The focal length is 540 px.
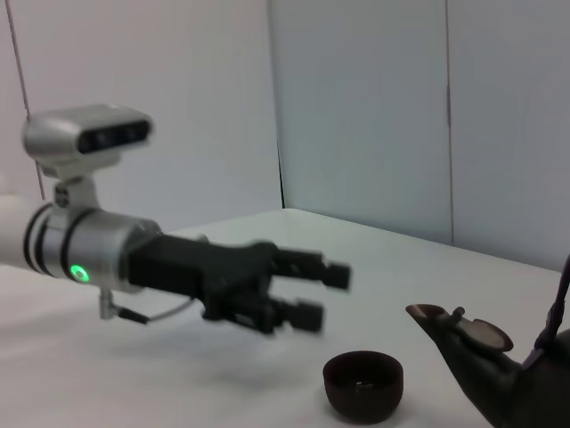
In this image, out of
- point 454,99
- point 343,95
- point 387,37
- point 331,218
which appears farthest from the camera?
point 331,218

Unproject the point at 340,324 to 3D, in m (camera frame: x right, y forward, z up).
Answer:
(0.045, 0.491, -0.099)

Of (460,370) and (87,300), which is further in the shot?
(87,300)

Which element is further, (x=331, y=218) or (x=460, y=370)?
(x=331, y=218)

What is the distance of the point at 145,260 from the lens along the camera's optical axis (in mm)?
388

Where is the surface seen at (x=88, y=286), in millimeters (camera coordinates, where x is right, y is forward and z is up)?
(-242, 649, -85)

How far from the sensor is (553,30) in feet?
1.773

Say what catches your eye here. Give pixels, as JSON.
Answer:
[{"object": "teacup", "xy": [362, 384]}]

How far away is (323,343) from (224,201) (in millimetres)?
533

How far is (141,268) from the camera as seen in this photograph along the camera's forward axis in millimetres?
390

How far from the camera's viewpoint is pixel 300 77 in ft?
2.977

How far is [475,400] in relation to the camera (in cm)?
25.0

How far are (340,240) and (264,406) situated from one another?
42.1 cm

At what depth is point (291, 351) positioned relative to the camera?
17.51 inches

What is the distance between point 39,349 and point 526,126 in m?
0.535

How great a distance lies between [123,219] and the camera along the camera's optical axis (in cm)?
40.7

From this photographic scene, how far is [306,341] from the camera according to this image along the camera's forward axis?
1.513 feet

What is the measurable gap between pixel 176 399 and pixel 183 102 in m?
0.593
